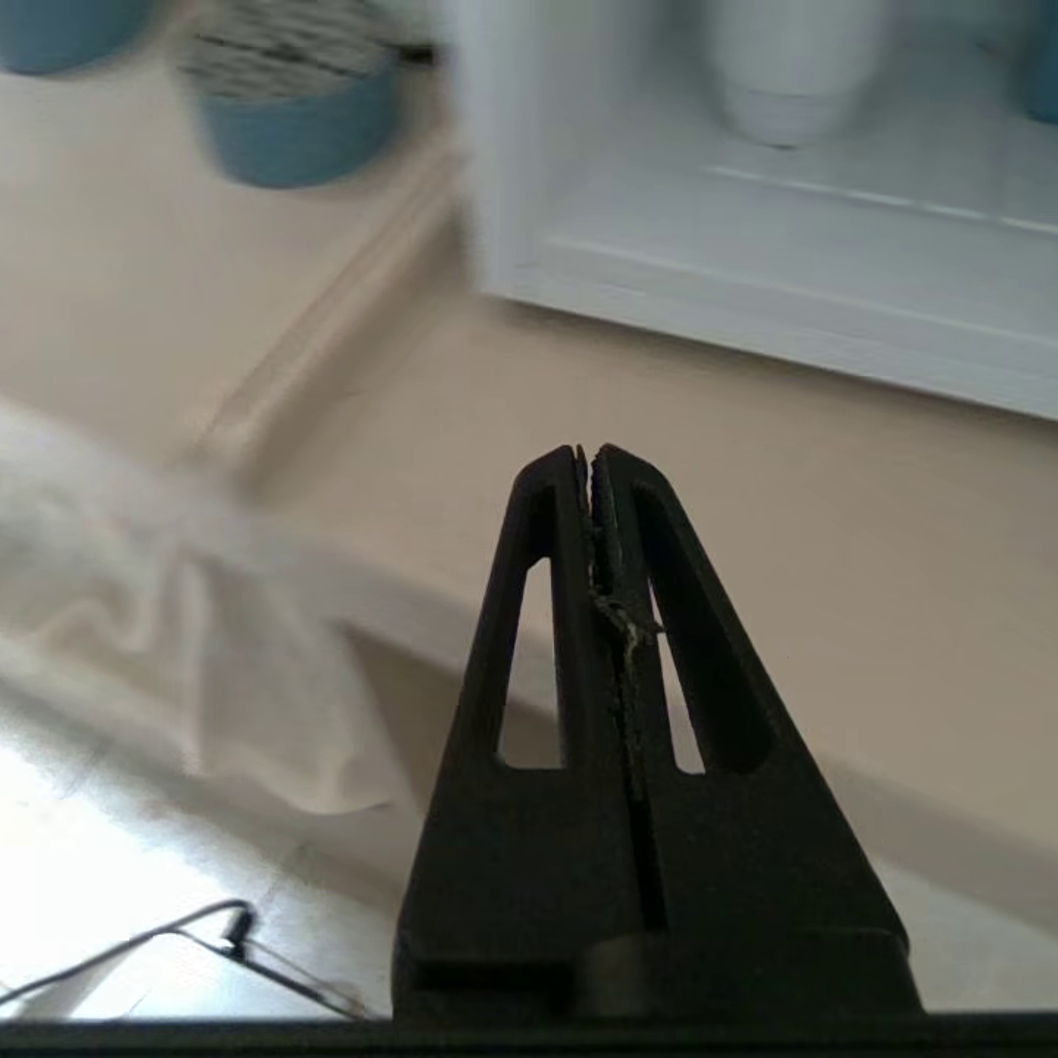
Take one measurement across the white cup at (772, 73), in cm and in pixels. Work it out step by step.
Actual size ~ 6.5 cm
Opposite edges: (716, 73), (875, 73)
Size in pixels = 875 - 716 = 159 px
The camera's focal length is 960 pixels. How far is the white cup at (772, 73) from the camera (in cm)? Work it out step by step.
Depth = focal length * actual size / size in pixels = 960 * 6.5 / 159 = 39.2 cm
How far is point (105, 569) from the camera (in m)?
0.895
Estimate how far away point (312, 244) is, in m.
0.493
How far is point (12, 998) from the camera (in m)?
1.124
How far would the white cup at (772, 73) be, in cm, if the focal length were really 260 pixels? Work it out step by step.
Depth = focal length * actual size / size in pixels = 260 * 6.5 / 159 = 10.6 cm
